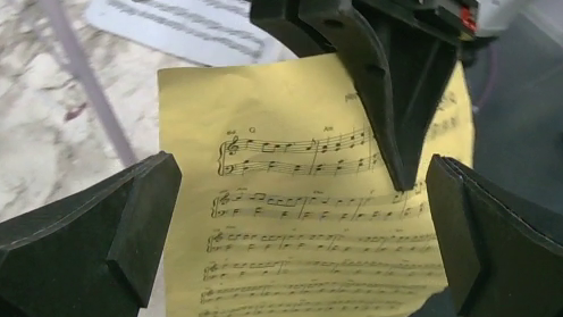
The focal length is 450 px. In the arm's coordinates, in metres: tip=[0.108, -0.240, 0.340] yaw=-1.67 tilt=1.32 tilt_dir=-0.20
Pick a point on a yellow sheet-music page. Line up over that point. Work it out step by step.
Yellow sheet-music page: pixel (293, 234)
Going straight down, the gripper lands at: (255, 203)
Gap right in the picture ~ 0.026 m
Gap up in the picture ~ -0.008 m
Picture right, in the arm's axes = (cos(yaw), sin(yaw)) = (cos(-1.67), sin(-1.67)) = (-0.099, -0.995)
Picture up, in the arm's axes = (-sin(yaw), cos(yaw)) = (0.995, -0.099)
Move = gap right * picture right + gap up * picture up = 0.026 * (-0.099, -0.995) + (-0.008) * (0.995, -0.099) = (-0.011, -0.025) m
New position = tip + move = (0.108, -0.240) + (-0.011, -0.025) = (0.097, -0.265) m
Length of the move = sqrt((-0.011)**2 + (-0.025)**2) = 0.027 m
Lined up to begin with (within 0.02 m)? 0.027 >= 0.02, so no
